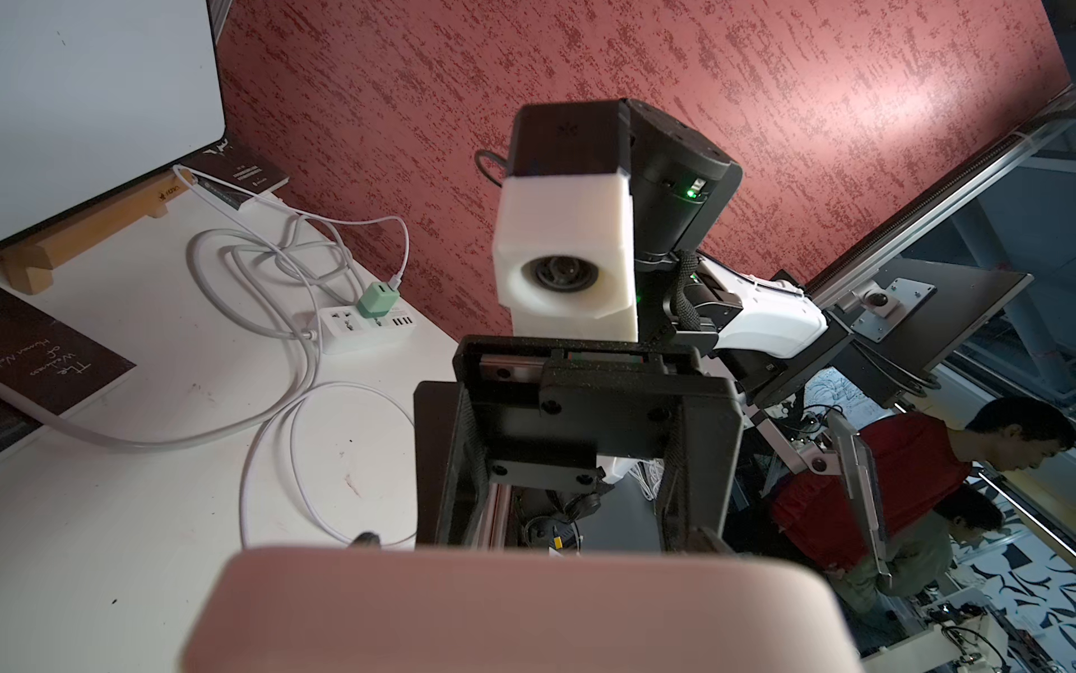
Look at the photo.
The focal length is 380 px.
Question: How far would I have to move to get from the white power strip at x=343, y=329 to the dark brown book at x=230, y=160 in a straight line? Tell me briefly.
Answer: I get 0.32m.

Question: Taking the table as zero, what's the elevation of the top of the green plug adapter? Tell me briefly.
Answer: Its top is 0.07m up.

